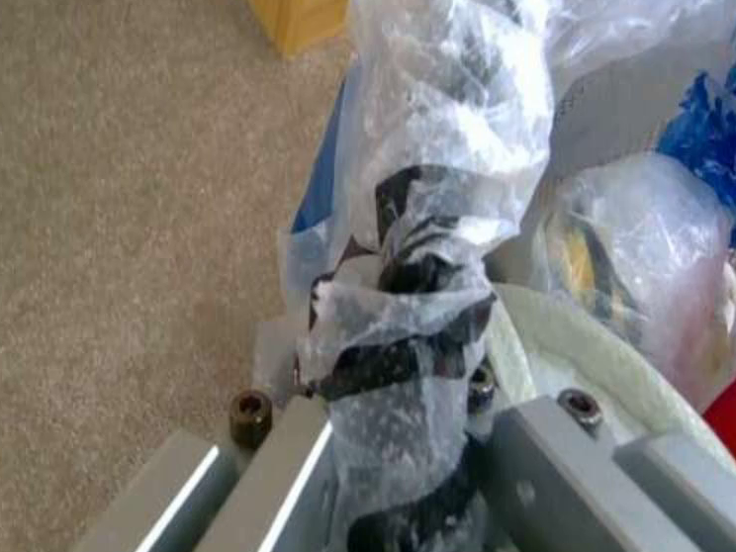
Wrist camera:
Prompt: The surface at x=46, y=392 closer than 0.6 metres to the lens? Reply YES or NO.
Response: YES

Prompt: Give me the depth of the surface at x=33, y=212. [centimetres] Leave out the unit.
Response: 39

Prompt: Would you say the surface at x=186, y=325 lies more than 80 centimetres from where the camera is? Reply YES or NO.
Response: NO

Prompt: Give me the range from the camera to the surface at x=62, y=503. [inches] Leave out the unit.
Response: 13

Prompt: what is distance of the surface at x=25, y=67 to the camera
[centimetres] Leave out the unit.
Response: 44

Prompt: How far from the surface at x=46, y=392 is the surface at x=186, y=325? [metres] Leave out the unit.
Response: 0.11

